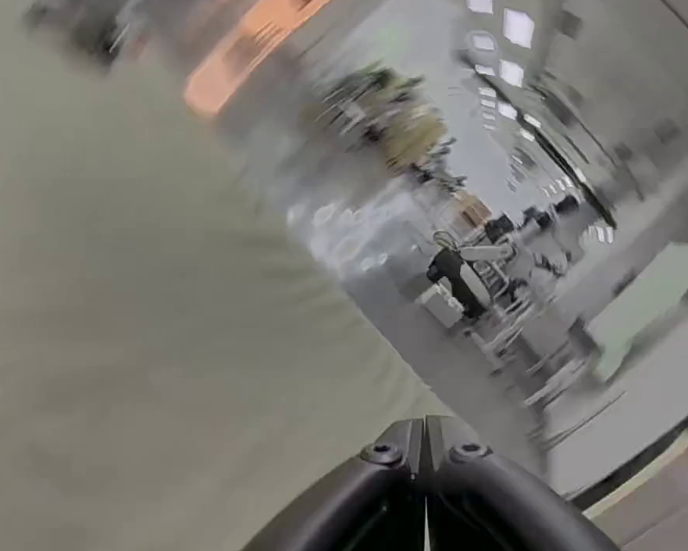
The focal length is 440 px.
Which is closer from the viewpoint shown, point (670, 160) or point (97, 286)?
point (97, 286)

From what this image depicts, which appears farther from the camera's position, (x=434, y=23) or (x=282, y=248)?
(x=434, y=23)

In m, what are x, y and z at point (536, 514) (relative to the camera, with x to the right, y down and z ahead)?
(0.029, 0.040, 0.061)

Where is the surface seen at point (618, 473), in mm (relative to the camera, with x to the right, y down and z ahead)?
(1498, 1190, 2054)

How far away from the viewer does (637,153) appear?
5.971 meters

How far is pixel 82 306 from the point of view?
0.393m

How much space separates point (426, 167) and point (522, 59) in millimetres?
2659

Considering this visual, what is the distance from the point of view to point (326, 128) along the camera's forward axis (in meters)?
5.072

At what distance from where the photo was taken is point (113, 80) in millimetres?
712

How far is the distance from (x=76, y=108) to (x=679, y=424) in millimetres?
2845

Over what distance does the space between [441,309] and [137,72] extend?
9.372 feet

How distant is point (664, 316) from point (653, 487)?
3207mm

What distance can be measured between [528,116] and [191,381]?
739.3 cm

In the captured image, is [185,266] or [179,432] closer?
[179,432]

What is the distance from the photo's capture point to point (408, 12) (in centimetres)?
645.6

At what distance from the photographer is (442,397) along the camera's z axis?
240.1 cm

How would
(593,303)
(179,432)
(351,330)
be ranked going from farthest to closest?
(593,303), (351,330), (179,432)

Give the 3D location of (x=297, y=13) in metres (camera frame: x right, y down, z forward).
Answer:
(-0.914, -4.179, 6.404)

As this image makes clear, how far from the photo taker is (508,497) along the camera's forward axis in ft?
0.218

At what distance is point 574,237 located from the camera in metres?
6.314

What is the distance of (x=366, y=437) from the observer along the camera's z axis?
634mm

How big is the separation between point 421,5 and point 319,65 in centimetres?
201.4

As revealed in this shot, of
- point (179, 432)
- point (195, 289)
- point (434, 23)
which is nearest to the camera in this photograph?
point (179, 432)
